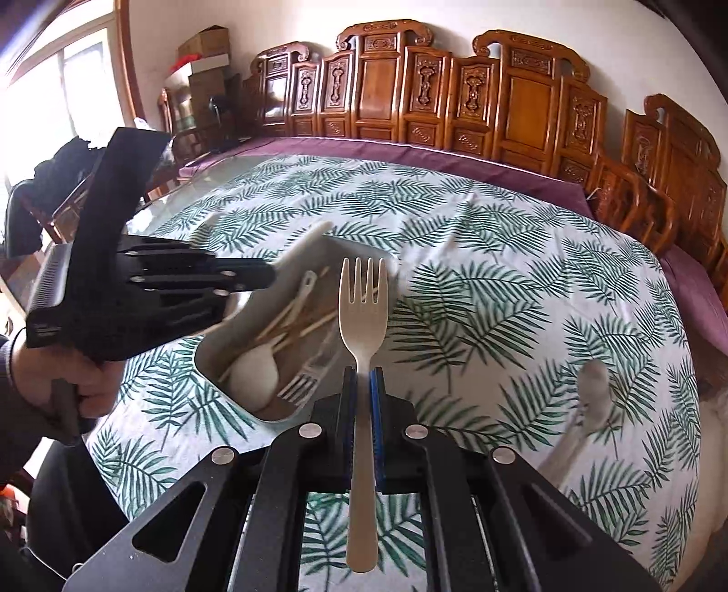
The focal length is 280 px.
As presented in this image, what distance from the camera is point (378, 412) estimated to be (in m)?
0.089

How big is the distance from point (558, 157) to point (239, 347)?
126.8 centimetres

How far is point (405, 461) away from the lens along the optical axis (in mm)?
71

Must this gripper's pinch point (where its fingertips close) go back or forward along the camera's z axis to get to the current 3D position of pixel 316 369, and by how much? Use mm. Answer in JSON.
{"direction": "forward", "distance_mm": 133}

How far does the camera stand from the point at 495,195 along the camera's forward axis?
502mm

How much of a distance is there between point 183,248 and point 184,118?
1.983 m

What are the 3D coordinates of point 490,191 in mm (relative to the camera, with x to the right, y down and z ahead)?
(273, -247, 515)

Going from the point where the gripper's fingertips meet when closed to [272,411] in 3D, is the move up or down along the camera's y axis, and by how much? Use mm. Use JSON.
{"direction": "down", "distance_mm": 57}

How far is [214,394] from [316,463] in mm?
228

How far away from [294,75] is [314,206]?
1401mm

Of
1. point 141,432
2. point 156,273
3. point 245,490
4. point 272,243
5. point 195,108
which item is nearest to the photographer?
point 245,490

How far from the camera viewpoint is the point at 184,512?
0.046 meters

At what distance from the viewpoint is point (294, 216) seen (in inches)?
18.61

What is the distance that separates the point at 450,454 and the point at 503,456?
0.61 inches

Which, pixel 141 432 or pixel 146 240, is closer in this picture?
pixel 146 240

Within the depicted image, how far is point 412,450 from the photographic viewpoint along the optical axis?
0.074 metres

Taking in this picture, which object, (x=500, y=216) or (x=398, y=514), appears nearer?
(x=398, y=514)

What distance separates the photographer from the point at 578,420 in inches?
7.83

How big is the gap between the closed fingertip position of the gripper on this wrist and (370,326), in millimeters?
31

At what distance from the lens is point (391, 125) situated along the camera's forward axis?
3.709 ft

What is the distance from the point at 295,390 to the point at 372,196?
392 mm

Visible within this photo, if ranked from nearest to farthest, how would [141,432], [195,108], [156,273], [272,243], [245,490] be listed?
[245,490] < [156,273] < [141,432] < [272,243] < [195,108]

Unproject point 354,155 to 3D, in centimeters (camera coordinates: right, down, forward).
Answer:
(-3.3, -61.1, 101.7)

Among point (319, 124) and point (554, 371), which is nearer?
point (554, 371)

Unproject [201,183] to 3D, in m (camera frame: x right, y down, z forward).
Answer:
(-0.488, -0.376, 0.691)

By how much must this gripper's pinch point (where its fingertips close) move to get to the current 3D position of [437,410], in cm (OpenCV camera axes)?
(6.5, 5.4, 10.0)

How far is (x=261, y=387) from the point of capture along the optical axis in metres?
0.239
